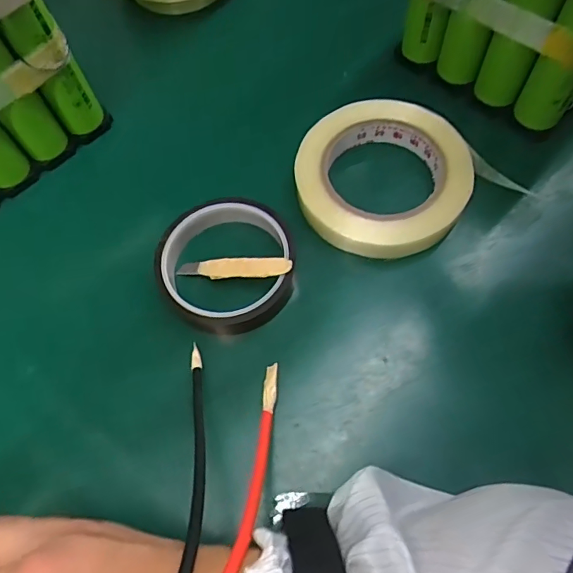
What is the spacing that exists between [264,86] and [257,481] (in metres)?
0.33

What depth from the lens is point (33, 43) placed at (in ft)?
1.01

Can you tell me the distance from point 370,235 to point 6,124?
0.26m

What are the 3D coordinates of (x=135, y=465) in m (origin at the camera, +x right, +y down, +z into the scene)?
(-0.088, 0.105, 0.289)

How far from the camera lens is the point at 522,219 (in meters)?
0.34

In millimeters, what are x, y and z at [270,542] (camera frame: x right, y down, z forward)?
(-7, 106, 203)

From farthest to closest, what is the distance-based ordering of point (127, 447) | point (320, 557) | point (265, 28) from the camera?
point (265, 28) → point (127, 447) → point (320, 557)

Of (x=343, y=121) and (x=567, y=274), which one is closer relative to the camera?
(x=567, y=274)

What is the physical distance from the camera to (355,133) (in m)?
0.36

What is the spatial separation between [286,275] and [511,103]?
21.8cm

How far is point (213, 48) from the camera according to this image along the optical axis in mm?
453

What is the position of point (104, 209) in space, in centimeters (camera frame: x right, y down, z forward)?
(-14.3, -6.0, 38.8)

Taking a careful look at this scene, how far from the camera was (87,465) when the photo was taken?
0.949 feet

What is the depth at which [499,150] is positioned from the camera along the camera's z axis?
0.38 meters

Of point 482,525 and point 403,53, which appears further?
point 403,53

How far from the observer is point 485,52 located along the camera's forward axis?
35.4 centimetres

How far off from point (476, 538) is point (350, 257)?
183 millimetres

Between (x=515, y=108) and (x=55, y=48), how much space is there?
32.4 cm

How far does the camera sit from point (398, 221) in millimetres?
325

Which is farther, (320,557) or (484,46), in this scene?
(484,46)

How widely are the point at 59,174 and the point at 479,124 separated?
0.33 meters

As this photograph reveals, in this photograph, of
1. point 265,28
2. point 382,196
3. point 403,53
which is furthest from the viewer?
point 265,28

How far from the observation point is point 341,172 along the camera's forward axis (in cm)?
35.7
